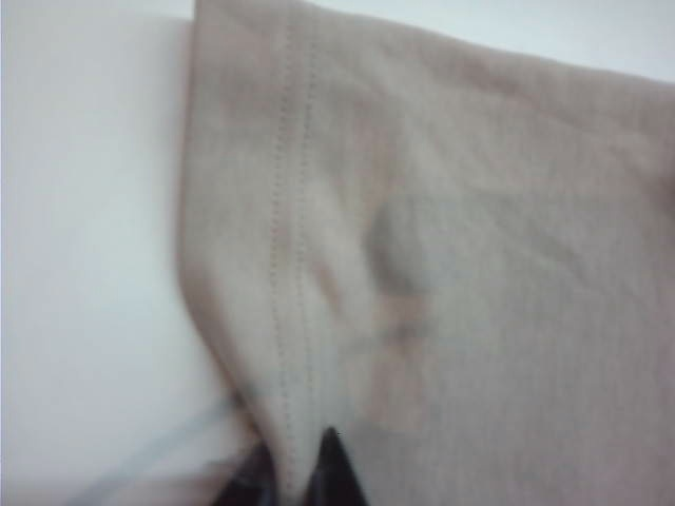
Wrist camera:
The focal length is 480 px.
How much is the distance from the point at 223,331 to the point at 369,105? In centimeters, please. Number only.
6.6
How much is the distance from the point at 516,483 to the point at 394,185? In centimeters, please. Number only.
7.9
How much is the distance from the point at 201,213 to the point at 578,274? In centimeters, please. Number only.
10.1
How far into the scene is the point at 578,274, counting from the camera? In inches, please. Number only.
5.2
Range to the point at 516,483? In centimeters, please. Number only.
11.7
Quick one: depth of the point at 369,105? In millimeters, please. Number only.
122
